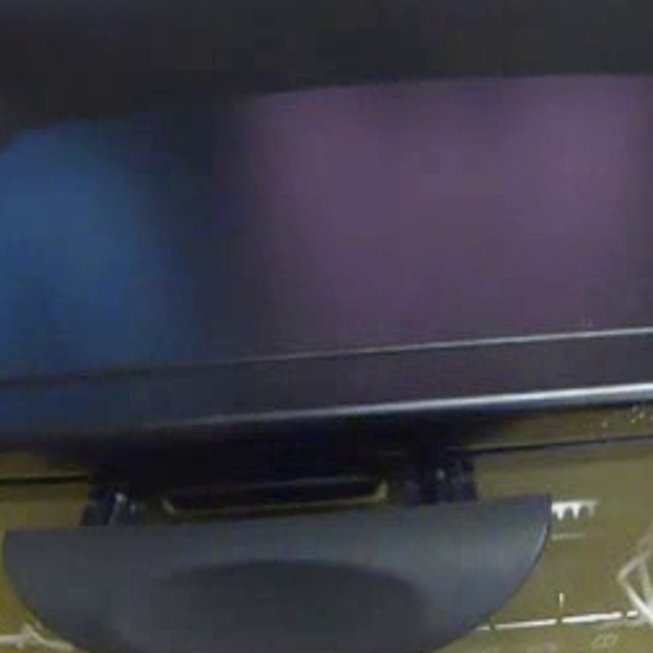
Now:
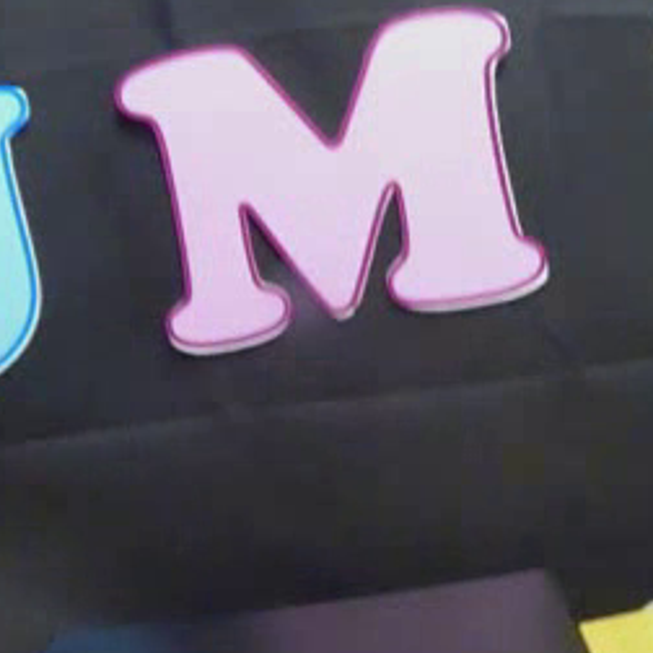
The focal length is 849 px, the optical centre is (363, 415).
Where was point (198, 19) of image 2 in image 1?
out of view
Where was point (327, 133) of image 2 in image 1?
out of view
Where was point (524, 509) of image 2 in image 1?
hidden
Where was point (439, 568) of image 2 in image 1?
hidden
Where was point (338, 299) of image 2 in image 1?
out of view
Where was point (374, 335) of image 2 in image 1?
out of view
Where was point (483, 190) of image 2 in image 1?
out of view
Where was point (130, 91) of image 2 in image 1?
out of view
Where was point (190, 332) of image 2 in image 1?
out of view
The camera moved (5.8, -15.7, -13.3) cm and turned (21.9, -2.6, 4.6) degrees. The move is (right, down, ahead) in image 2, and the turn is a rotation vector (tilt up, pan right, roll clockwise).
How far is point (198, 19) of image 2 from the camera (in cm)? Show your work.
Match in image 1: out of view, so can't triangulate
Depth: about 71.0 cm
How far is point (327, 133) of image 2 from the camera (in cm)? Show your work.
Match in image 1: out of view, so can't triangulate
Depth: about 74.9 cm
